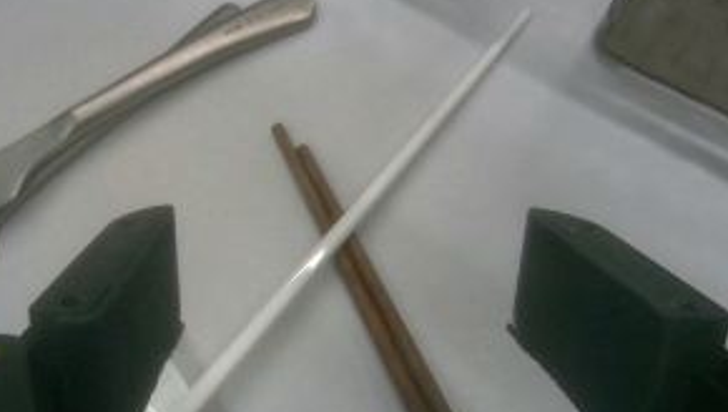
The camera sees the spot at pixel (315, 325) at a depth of 17.9cm.
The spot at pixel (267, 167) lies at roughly 20.0cm from the camera.
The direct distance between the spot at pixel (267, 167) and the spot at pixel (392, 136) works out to 4.8cm.
